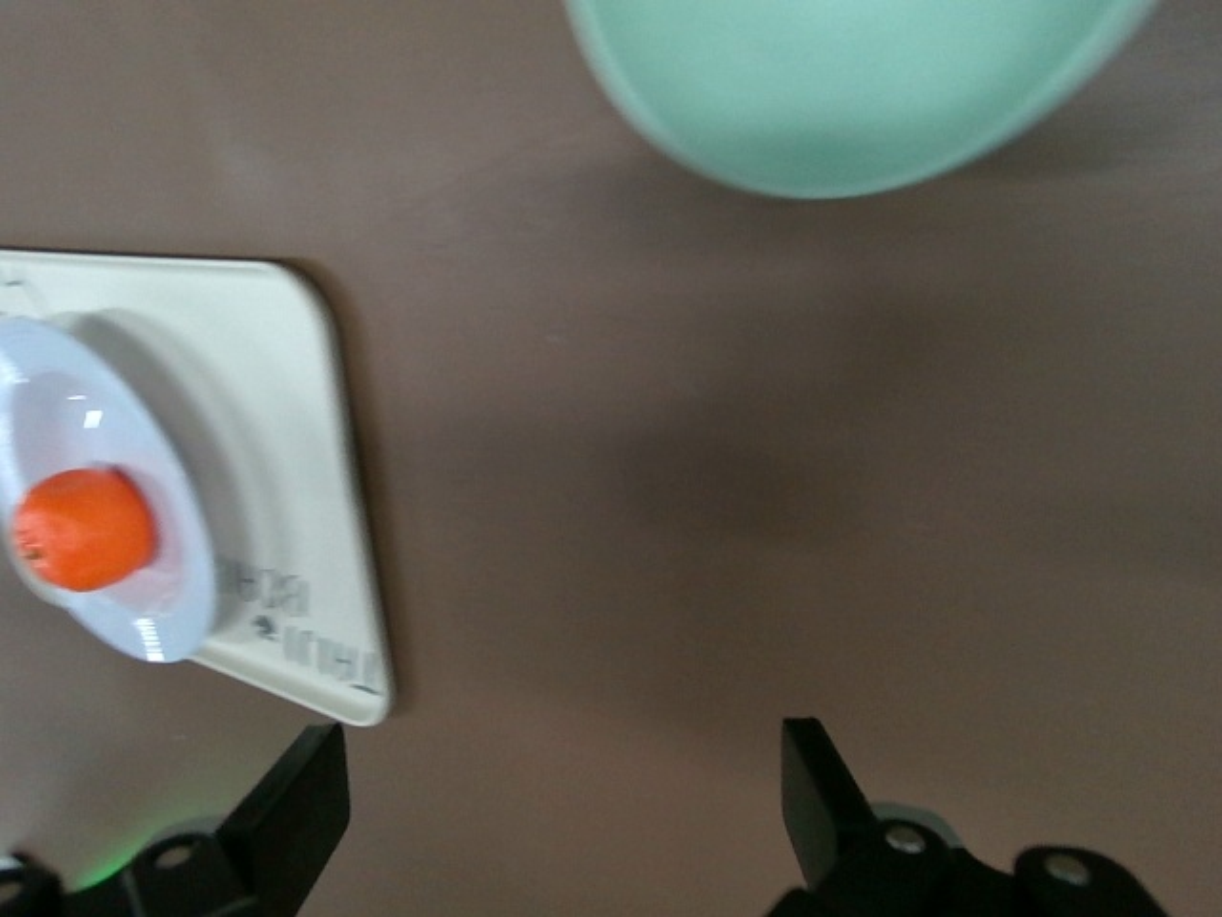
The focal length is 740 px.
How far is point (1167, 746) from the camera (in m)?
0.241
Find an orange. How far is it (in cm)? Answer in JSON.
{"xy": [83, 524], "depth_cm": 43.0}
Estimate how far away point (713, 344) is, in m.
0.266
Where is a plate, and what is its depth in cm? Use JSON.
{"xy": [69, 415], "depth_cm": 48.2}
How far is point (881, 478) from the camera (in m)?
0.255
